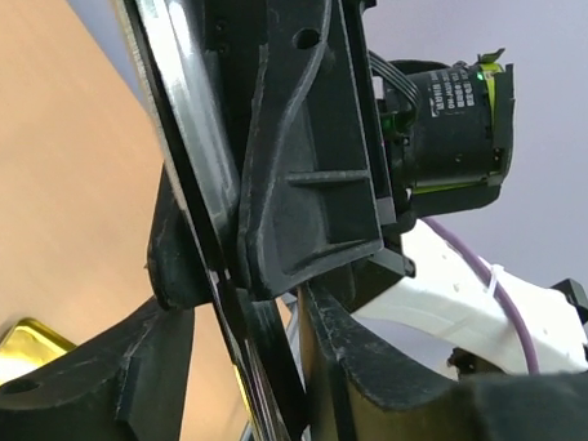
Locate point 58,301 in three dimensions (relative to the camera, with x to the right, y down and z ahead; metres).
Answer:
(-0.249, 0.085, 0.516)

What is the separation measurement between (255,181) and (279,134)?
0.054ft

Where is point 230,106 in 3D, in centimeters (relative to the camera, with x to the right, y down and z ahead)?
(-1.8, -3.2, 14.2)

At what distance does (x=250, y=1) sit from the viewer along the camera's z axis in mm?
156

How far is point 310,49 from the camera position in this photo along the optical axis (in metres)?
0.136

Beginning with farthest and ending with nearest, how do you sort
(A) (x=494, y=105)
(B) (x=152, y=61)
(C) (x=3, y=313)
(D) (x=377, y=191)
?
(C) (x=3, y=313), (A) (x=494, y=105), (D) (x=377, y=191), (B) (x=152, y=61)

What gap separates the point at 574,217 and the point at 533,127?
160 mm

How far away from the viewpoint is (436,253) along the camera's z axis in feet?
1.081

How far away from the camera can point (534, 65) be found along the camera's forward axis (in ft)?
2.158

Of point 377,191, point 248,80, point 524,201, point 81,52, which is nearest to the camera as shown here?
point 248,80

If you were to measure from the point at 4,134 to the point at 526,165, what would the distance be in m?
0.672

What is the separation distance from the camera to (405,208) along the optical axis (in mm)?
260

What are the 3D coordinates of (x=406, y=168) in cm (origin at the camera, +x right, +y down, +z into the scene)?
(5.1, -2.4, 23.4)

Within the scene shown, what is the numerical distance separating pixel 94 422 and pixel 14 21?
69.4cm

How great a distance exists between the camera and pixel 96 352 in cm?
8.7

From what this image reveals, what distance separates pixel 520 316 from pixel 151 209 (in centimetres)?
49.9

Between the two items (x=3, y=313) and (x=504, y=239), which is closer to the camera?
(x=3, y=313)

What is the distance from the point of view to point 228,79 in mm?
148

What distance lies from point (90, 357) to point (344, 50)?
0.118 metres

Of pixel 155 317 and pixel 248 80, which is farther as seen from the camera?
pixel 248 80

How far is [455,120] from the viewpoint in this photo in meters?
0.226

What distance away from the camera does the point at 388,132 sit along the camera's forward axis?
0.229 metres

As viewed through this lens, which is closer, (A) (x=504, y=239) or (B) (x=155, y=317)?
(B) (x=155, y=317)
